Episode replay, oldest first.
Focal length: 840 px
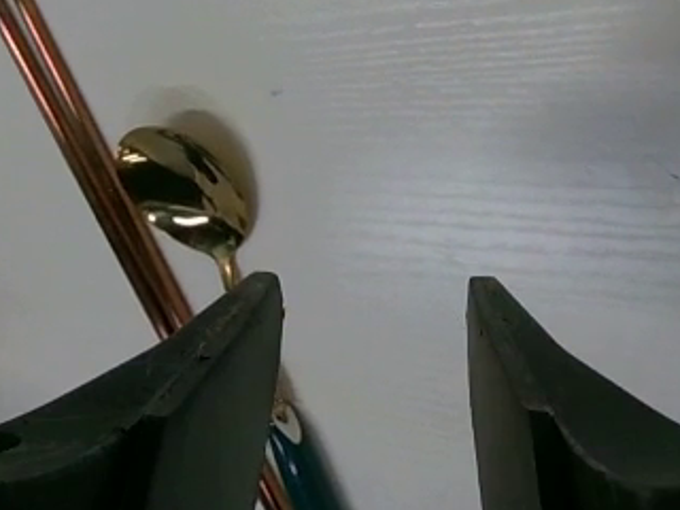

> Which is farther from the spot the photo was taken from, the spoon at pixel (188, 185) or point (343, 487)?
Point (343, 487)
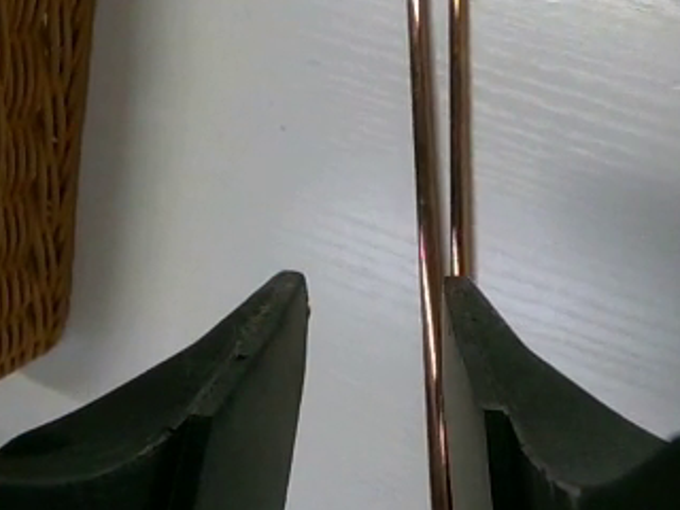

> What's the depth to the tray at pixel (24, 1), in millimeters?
262mm
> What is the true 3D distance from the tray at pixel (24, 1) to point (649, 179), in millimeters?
196mm
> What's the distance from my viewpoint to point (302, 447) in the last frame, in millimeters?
303mm
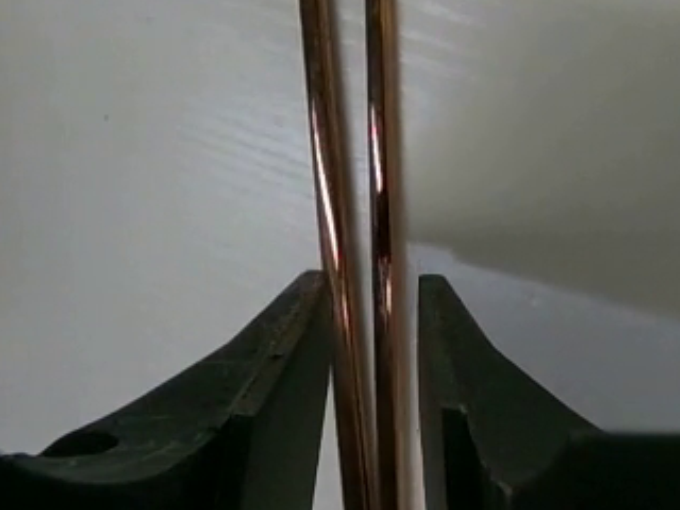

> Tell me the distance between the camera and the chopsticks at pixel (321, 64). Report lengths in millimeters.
150mm
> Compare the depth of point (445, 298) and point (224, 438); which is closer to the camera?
Point (224, 438)
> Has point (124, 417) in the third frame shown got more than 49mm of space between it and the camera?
Yes
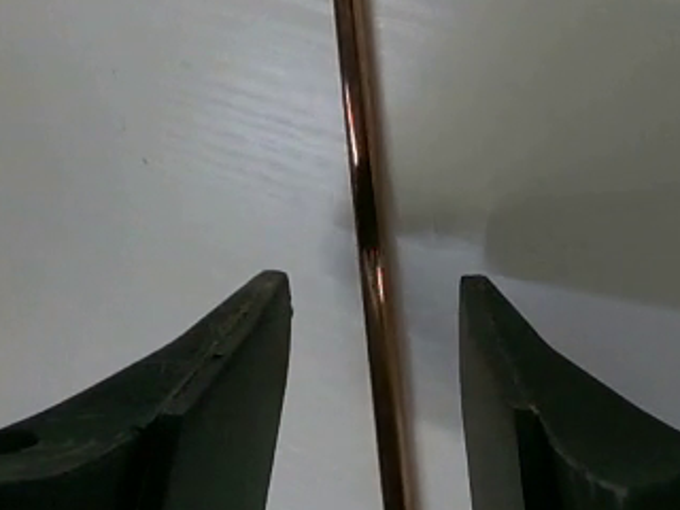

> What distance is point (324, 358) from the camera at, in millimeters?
182mm
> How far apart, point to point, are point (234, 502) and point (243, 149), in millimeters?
75mm
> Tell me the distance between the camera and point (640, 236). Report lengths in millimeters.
142mm
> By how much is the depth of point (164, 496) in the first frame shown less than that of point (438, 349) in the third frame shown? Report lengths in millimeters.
24mm
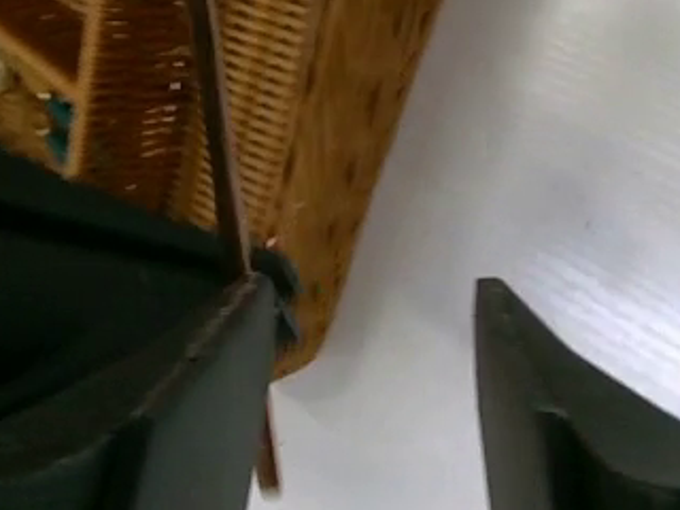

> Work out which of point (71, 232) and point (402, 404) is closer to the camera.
Point (71, 232)
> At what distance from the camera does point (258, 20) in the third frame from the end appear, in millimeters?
151mm
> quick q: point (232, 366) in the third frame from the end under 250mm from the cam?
Yes
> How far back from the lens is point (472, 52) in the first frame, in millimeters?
191mm
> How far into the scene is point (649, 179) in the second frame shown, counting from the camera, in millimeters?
209mm
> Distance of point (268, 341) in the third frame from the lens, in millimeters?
112mm
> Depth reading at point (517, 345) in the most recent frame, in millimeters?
106mm
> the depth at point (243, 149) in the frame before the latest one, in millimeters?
163mm
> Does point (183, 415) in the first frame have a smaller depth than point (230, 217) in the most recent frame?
Yes
